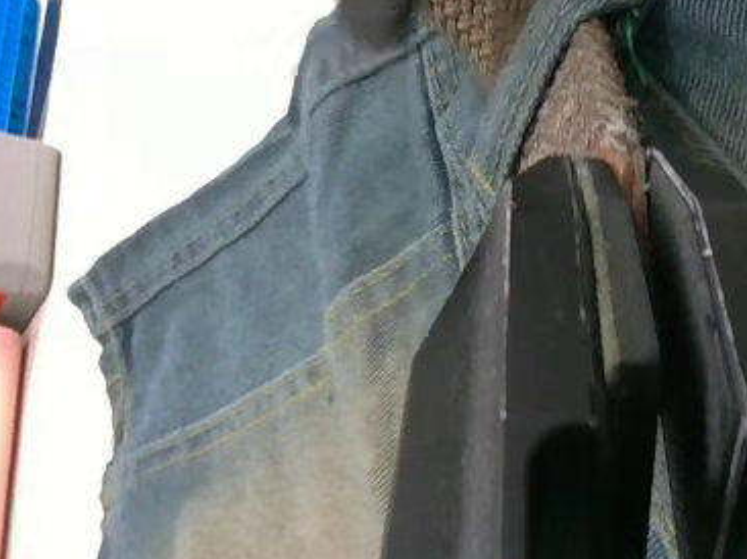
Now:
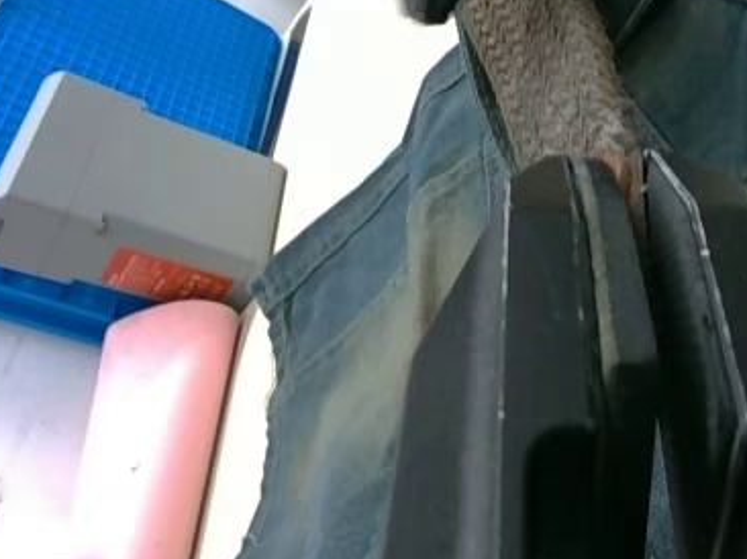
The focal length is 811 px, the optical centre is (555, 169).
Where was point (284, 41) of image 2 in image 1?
[42, 0]
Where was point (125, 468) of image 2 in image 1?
out of view
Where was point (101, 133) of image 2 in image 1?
out of view
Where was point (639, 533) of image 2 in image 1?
on the gripper
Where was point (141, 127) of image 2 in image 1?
out of view
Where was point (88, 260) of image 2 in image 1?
out of view
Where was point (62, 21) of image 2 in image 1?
out of view
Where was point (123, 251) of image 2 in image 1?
out of view
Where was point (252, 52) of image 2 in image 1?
out of view
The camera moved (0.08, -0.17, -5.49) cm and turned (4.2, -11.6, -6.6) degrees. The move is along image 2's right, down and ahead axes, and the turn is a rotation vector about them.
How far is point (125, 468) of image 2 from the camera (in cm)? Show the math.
In image 1: out of view, so can't triangulate
Depth by eye ≈ 47.9 cm
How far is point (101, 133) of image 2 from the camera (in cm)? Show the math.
In image 1: out of view, so can't triangulate
Depth by eye ≈ 53.2 cm
